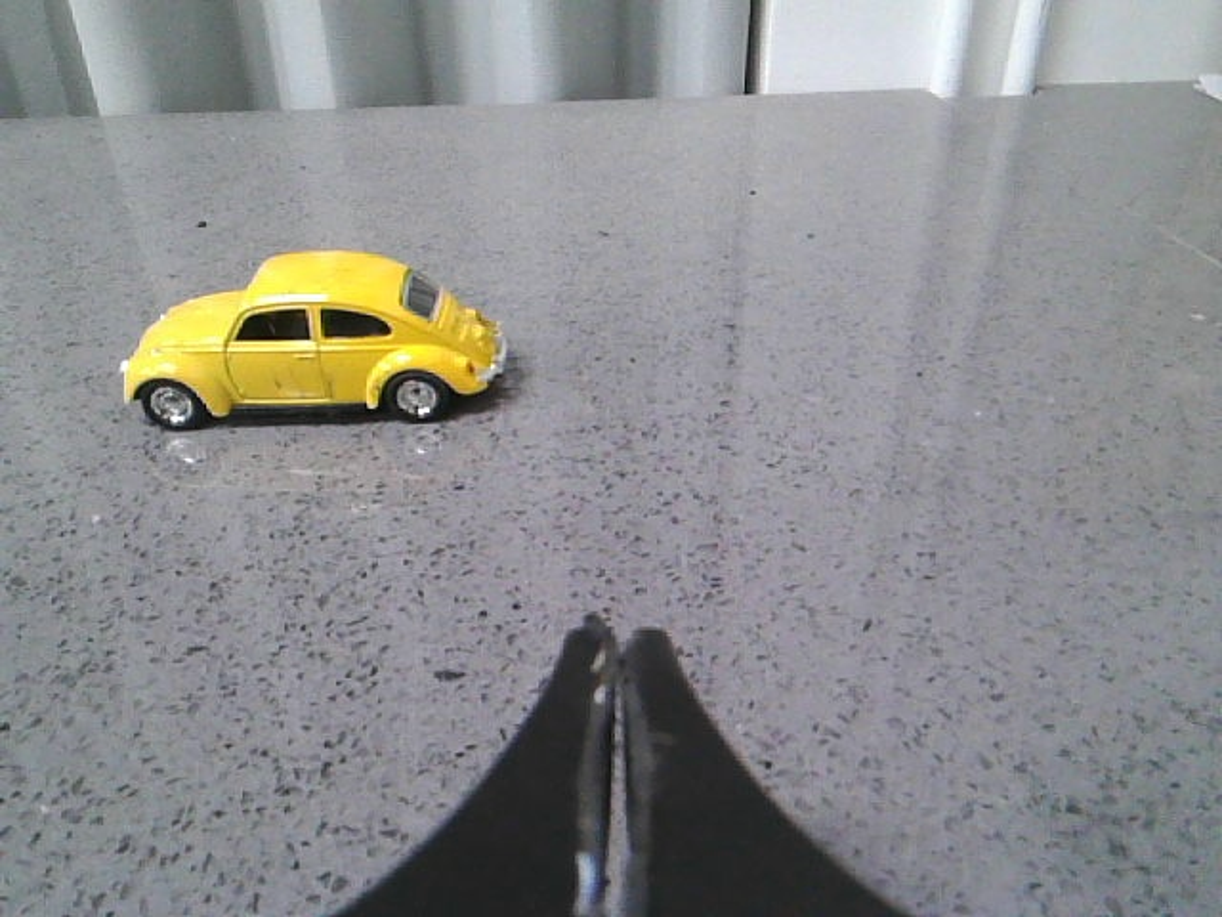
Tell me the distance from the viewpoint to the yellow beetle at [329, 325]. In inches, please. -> about 10.5in
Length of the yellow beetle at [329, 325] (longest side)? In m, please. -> about 0.105m
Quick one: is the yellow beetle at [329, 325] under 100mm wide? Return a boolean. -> true
